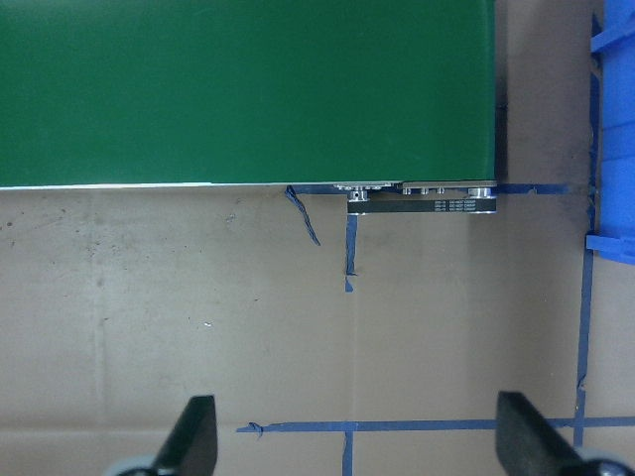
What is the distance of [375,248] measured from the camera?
1.491 feet

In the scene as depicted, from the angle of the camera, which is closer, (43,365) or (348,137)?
(348,137)

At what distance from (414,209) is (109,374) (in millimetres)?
336

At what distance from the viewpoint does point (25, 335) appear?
17.81 inches

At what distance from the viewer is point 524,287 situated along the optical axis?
0.461 meters

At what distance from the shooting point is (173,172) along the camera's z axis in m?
0.373

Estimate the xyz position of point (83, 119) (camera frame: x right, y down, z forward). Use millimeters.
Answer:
(-189, -95, 370)

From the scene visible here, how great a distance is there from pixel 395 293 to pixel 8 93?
14.89 inches

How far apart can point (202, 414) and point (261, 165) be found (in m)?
0.267

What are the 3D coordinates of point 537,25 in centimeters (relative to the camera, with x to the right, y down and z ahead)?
(21.0, -20.5, 44.3)

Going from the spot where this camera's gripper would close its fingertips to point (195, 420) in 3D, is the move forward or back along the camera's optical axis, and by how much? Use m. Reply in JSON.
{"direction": "back", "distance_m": 0.033}

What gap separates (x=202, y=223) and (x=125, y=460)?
0.831ft

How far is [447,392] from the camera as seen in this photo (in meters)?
0.467

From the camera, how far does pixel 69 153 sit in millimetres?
371

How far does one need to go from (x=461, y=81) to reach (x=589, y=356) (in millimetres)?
309

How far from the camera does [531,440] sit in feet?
0.396

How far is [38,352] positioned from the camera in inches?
17.87

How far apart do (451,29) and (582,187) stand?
0.693 feet

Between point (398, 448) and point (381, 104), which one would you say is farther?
point (398, 448)

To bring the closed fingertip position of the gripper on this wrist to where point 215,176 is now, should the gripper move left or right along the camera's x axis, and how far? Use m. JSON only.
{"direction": "left", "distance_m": 0.096}

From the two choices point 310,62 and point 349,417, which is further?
point 349,417

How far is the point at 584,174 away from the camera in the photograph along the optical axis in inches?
17.89

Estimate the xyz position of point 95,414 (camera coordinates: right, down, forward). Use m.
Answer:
(-0.224, 0.176, 0.460)

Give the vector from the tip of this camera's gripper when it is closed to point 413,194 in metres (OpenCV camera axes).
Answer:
(0.068, -0.094, 0.232)

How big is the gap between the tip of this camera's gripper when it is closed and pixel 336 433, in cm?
33.8
